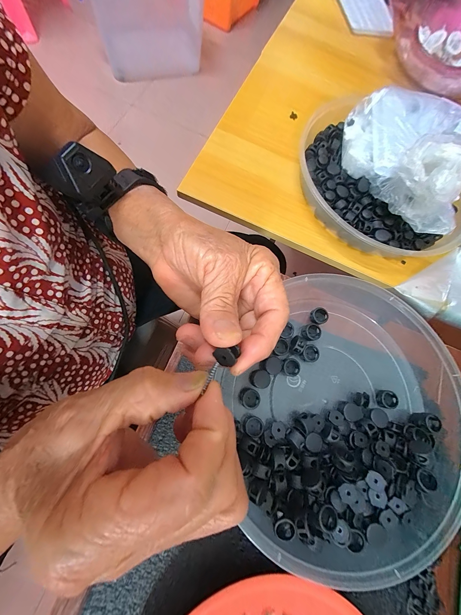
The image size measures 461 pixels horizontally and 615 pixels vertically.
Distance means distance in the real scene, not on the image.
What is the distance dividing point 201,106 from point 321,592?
1.415m

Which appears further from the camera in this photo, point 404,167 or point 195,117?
point 195,117

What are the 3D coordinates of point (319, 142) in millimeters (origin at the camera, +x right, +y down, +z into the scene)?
(118, -219, 317)

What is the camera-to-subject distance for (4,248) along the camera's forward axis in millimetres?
174

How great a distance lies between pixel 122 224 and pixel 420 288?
34.1 centimetres

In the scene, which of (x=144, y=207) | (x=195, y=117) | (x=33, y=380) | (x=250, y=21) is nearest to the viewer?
(x=144, y=207)

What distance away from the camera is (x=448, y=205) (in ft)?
0.832

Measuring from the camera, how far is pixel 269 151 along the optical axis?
326mm

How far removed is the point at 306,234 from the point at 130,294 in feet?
0.803

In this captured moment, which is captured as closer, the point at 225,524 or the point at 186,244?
the point at 225,524

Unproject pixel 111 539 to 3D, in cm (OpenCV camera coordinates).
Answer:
(-3.8, 7.5, 7.7)

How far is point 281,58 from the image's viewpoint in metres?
0.388

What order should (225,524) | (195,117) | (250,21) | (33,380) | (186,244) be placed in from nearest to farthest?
1. (225,524)
2. (186,244)
3. (33,380)
4. (195,117)
5. (250,21)

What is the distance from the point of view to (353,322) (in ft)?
0.864

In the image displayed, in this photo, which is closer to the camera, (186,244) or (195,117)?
(186,244)

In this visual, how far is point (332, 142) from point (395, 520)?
0.417 m

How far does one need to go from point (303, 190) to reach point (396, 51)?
14.27 inches

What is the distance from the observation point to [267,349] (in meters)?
0.135

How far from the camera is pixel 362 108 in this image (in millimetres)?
308

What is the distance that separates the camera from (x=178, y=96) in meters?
1.060

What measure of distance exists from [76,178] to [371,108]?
35.3 centimetres

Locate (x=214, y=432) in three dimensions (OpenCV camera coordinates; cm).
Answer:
(-0.7, 5.3, 10.1)

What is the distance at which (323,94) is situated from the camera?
0.369 metres
